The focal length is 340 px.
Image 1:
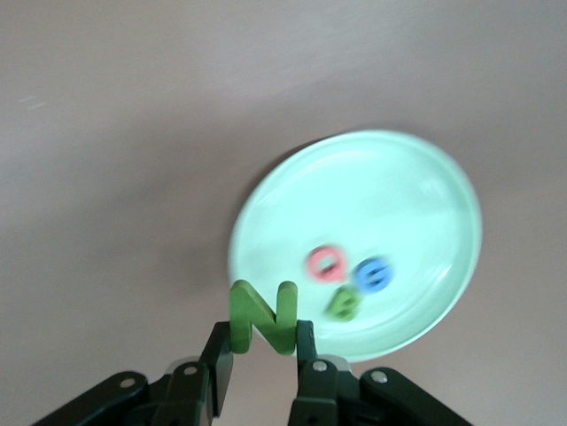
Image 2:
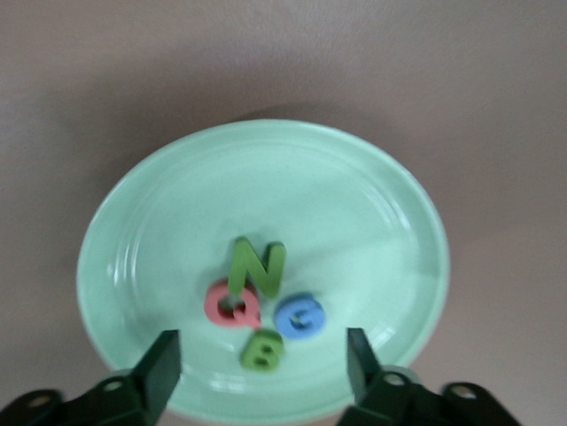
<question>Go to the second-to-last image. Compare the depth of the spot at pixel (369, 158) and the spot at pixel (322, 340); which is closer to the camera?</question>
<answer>The spot at pixel (369, 158)</answer>
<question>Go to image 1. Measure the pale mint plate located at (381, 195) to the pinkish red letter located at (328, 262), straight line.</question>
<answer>~7.1 cm</answer>
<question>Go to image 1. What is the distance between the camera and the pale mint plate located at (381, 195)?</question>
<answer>~27.8 cm</answer>
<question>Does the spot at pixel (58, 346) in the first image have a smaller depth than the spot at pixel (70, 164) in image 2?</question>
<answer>No</answer>
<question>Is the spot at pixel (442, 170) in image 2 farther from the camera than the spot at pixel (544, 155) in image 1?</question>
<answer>No</answer>
